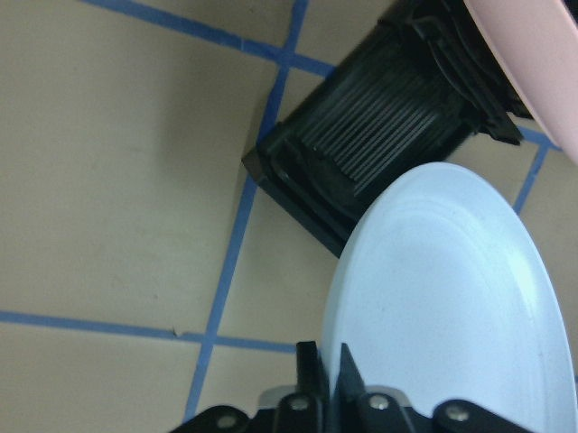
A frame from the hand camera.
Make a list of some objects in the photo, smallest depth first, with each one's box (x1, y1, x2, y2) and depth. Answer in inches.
pink plastic object: [464, 0, 578, 163], 6.6 in
black plastic dish rack: [243, 0, 529, 256], 12.0 in

